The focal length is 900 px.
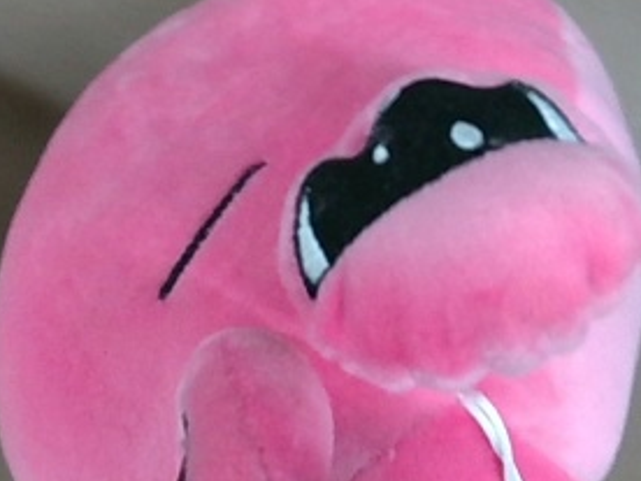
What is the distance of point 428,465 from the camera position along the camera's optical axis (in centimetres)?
16.9

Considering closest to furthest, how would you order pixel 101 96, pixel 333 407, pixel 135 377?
pixel 333 407, pixel 135 377, pixel 101 96

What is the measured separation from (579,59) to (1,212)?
28.6cm

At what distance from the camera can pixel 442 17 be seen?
8.79 inches

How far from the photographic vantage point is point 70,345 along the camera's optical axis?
0.185 m

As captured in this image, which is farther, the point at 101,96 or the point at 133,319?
the point at 101,96

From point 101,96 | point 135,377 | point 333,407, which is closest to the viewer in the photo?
point 333,407

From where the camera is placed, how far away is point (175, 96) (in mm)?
206

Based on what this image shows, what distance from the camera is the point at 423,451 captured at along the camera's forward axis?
0.169 metres

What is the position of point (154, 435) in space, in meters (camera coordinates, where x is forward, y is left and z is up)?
(0.174, 0.032, -0.037)

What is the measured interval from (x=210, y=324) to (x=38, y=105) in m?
0.294

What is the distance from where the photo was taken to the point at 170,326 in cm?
18.0

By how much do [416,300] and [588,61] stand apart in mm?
192

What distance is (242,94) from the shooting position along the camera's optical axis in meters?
0.203

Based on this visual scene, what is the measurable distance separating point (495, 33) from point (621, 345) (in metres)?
0.086

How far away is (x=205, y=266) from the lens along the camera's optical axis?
0.598 ft

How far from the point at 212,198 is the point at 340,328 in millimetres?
45

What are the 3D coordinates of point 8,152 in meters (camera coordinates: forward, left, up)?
(0.437, 0.153, 0.044)

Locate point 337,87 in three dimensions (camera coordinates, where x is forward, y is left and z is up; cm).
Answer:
(20.2, -0.4, 3.5)

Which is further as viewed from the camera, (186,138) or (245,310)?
(186,138)

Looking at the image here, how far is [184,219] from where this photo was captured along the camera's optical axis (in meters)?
0.188

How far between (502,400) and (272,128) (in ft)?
0.244
